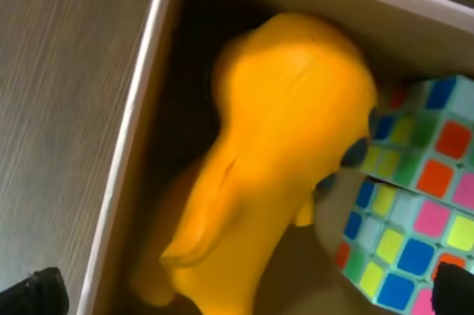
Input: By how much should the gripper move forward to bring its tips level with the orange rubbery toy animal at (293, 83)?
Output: 5.9 cm.
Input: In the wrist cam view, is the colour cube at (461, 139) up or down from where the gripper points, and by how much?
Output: Up 1.0 cm.
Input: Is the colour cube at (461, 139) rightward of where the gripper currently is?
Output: Yes.
